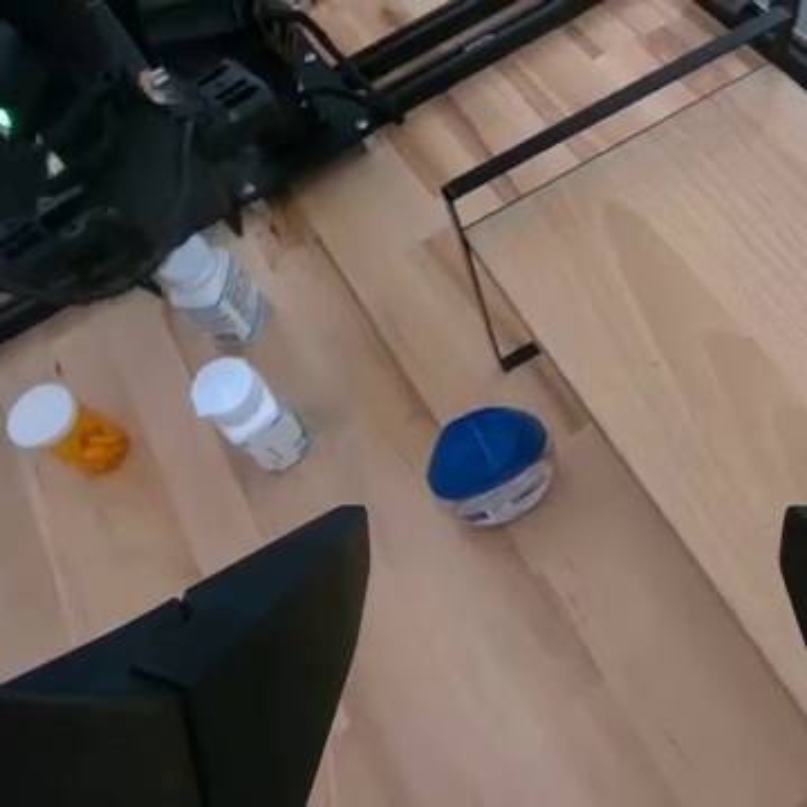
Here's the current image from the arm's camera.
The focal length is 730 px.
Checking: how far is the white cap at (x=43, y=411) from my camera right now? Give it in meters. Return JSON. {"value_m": 0.472}
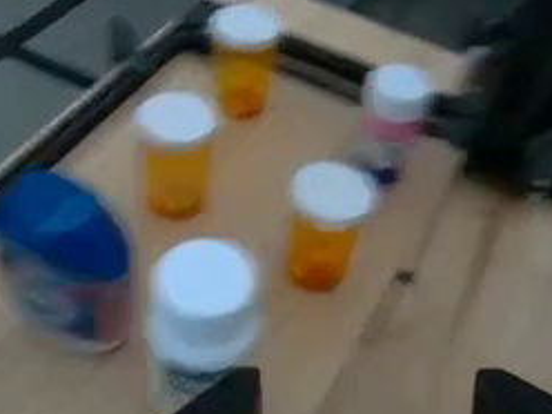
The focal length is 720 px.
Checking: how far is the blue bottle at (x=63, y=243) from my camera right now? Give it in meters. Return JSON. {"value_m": 0.316}
